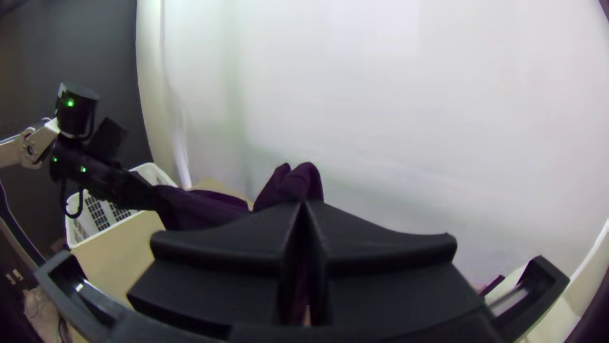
How far does the surface at 333,80 sit from the surface at 180,18? [cm] Tell me briefly. Approximately 76.6 centimetres.
Camera-to-surface at 476,252 range? [cm] Answer in a sentence. The depth is 38.5 centimetres.
Compute the norm of the vector from the surface at 451,174 to the surface at 413,163. [cm] Answer in a sentence. I'd say 9.3 centimetres.
Checking: how far is the surface at 333,80 from my camera right now? [cm] Tell me briefly. Approximately 48.9 centimetres.
the surface at 413,163 or the surface at 169,83 nearer to camera
Tell me briefly. Closer: the surface at 413,163
How far back from the lens is the surface at 451,174? [cm] Answer in a sentence. It's 39.6 centimetres away.
